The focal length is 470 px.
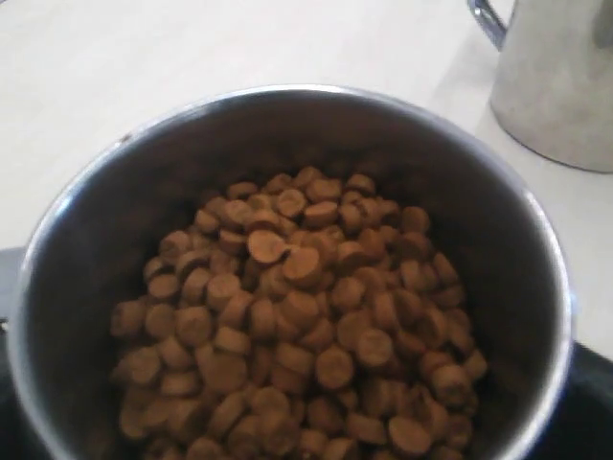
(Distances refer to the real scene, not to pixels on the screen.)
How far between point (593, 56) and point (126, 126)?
0.625ft

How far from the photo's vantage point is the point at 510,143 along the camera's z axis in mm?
197

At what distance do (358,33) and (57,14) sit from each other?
193 mm

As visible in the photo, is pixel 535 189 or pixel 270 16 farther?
pixel 270 16

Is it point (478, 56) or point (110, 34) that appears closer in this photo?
point (478, 56)

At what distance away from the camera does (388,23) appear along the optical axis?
268 millimetres

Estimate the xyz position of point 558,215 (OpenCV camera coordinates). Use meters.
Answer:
(0.092, 0.002, 0.172)

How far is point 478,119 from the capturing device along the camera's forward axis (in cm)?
20.9

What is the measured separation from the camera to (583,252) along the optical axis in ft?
0.53

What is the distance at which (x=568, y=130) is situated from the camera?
175mm

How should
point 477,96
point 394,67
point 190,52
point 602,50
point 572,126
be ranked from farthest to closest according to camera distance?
point 190,52 > point 394,67 > point 477,96 > point 572,126 > point 602,50

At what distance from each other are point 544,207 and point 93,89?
0.715 ft

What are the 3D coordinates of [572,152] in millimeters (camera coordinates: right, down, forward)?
(101, -21, 180)

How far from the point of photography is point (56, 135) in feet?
0.73

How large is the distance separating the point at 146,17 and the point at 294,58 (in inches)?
4.24

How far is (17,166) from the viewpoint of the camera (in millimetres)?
210

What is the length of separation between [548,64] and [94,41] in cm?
24.1

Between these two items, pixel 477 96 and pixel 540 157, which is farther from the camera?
pixel 477 96

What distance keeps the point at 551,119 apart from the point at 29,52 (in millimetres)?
275

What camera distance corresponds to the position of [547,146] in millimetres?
184

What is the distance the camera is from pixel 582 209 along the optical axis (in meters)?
0.17

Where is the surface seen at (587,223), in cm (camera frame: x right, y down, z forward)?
(10.0, 0.5, 16.9)

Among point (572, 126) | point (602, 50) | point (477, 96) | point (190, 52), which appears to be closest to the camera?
point (602, 50)
